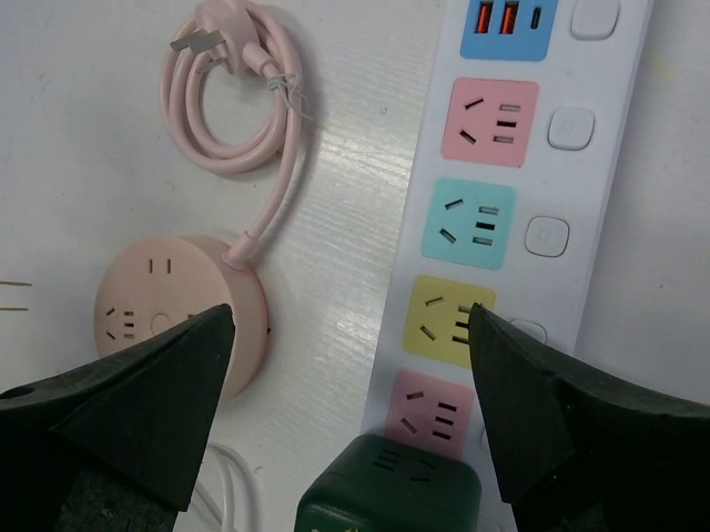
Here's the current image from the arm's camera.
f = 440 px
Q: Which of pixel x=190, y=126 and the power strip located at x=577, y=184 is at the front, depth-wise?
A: I'd say the power strip located at x=577, y=184.
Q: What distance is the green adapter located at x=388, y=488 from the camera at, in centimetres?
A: Roughly 14.9 centimetres.
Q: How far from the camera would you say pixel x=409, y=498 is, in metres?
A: Maybe 0.145 metres.
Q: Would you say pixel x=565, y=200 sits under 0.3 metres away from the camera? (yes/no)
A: yes
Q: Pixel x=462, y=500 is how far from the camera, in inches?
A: Estimated at 6.0 inches.
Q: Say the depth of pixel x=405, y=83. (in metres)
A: Around 0.218 metres.
